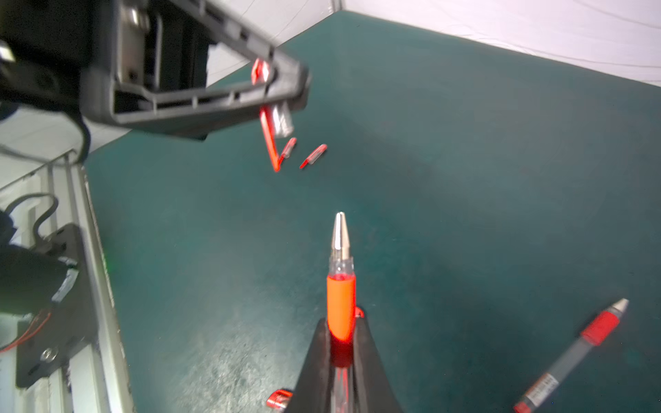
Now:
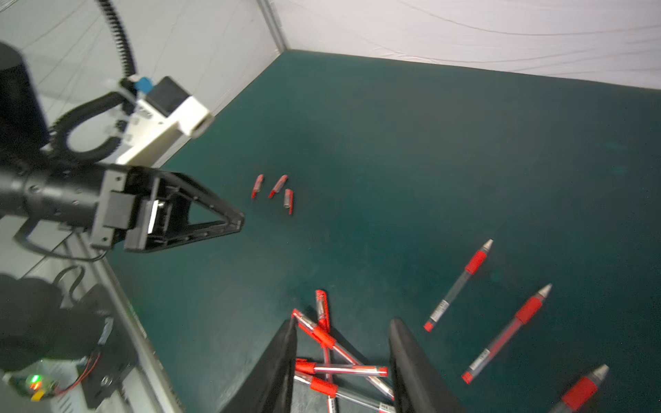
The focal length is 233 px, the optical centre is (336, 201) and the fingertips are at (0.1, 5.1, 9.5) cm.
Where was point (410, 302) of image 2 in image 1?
[491, 362]
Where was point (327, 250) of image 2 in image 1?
[369, 252]
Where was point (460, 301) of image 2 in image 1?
[574, 383]
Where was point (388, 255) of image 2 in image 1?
[457, 283]
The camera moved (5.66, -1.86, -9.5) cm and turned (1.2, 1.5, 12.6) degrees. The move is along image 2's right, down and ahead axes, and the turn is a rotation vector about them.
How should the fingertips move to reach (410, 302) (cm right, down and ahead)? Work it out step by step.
Same point in image 1: (491, 362)
Lens distortion: small
Without the rotation = (491, 362) rotated by (-1.2, -1.5, -12.6) degrees = (516, 329)
Parallax in x = 516 - 410 = 106 px
Pixels from centre = 516 - 336 = 180 px
Depth = (focal length * move right - pixels from centre * move ahead) / parallax = (233 * 5.66 - 180 * (-9.5)) / 106 = (1318.78 - (-1710)) / 106 = 3028.78 / 106 = 28.6 cm
Right of the camera ≈ 9.1 cm
Down from the camera ≈ 11.6 cm
Offset = (right, down, depth) - fingertips = (9.1, 11.6, 28.6) - (0.1, 5.1, 9.5) = (9.0, 6.5, 19.1) cm
If I closed now, would that point be between the fingertips? no
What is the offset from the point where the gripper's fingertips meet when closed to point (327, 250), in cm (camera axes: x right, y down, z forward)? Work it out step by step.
Same point in image 1: (369, 252)
Lens distortion: small
Without the rotation = (369, 252) rotated by (-1.2, -1.5, -12.6) degrees = (374, 249)
Parallax in x = 374 - 327 = 47 px
Pixels from centre = 374 - 336 = 38 px
Depth = (focal length * move right - pixels from centre * move ahead) / parallax = (233 * 5.66 - 38 * (-9.5)) / 47 = (1318.78 - (-361)) / 47 = 1679.78 / 47 = 35.7 cm
Right of the camera ≈ -1.4 cm
Down from the camera ≈ 6.9 cm
Offset = (right, down, depth) - fingertips = (-1.4, 6.9, 35.7) - (0.1, 5.1, 9.5) = (-1.5, 1.8, 26.2) cm
If I closed now, would that point be between the fingertips? no
